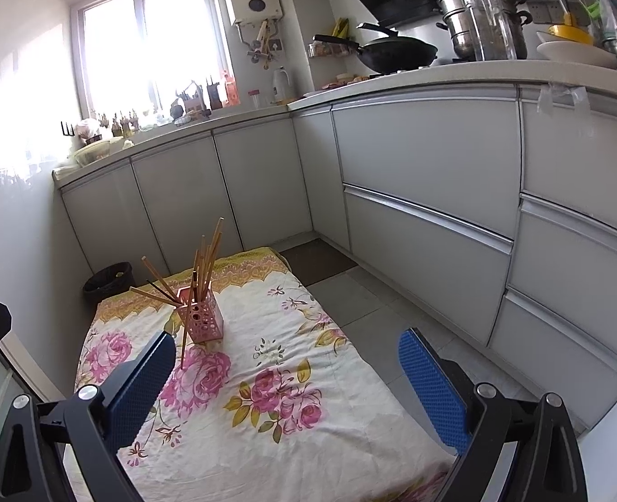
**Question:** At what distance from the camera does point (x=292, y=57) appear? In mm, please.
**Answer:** 1536 millimeters

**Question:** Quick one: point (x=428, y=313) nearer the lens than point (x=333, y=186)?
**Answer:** Yes

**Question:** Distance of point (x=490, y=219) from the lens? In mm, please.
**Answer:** 532 millimeters

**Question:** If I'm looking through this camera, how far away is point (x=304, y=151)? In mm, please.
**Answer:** 1308 millimeters

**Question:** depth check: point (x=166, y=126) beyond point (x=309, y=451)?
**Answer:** Yes

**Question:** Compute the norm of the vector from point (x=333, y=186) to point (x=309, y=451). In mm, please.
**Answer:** 1036 millimeters

